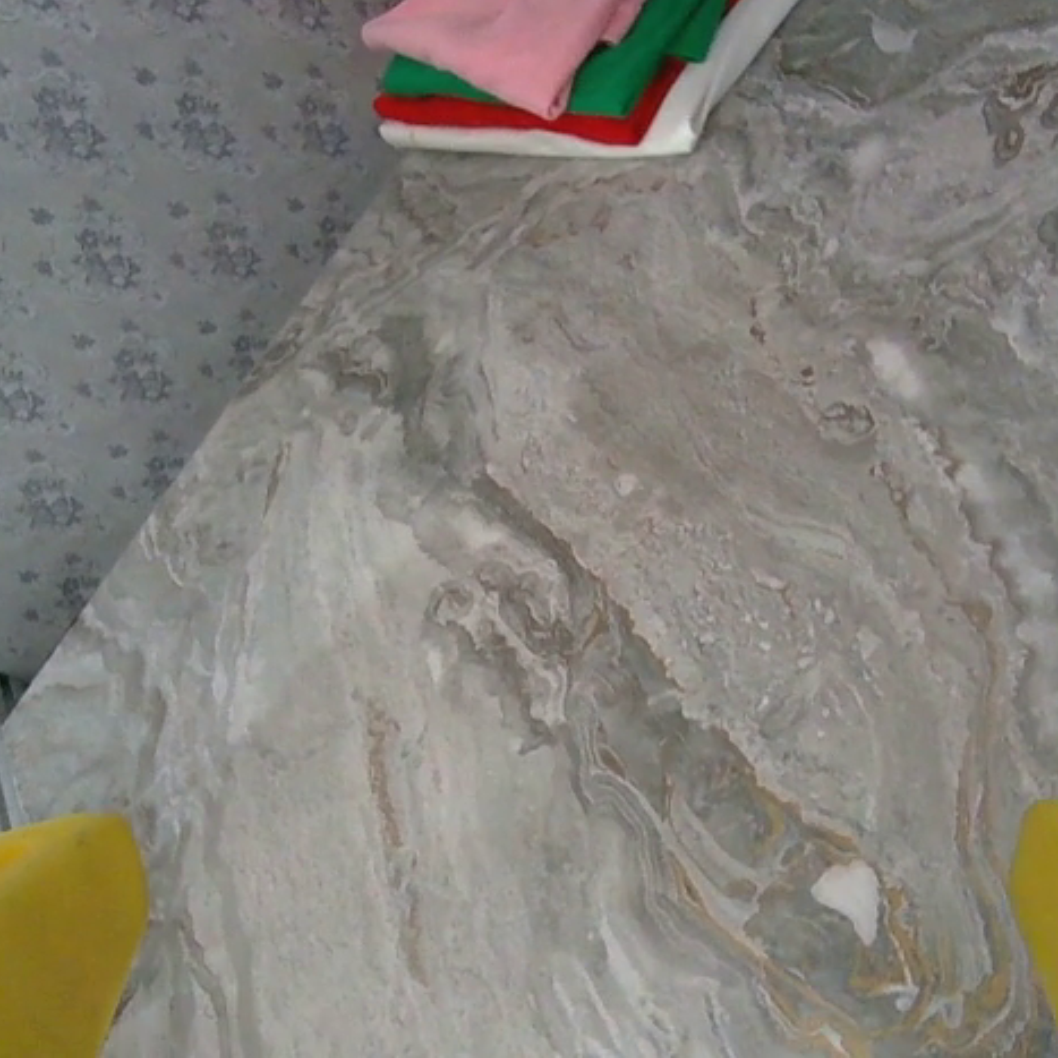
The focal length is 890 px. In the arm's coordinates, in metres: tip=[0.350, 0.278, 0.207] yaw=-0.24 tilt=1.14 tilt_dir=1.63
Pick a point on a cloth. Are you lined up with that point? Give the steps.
Cloth: at (673, 130)
Spot straight below the gripper: (988, 998)
Offset right in the image ≈ -0.037 m
Offset up in the image ≈ 0.376 m
Image right, in the arm's axes = (cos(yaw), sin(yaw)) = (cos(-0.24), sin(-0.24)) = (0.971, -0.238)
Image up, in the arm's axes = (-sin(yaw), cos(yaw)) = (0.238, 0.971)
Move = offset right * image right + offset up * image up = -0.037 * (0.971, -0.238) + 0.376 * (0.238, 0.971) = (0.054, 0.374) m
Goal = tip + move = (0.350, 0.278) + (0.054, 0.374) = (0.404, 0.652) m
Distance to move = sqrt(0.054^2 + 0.374^2) = 0.378 m
Lined up (within 0.02 m)? 0.378 >= 0.02, so no
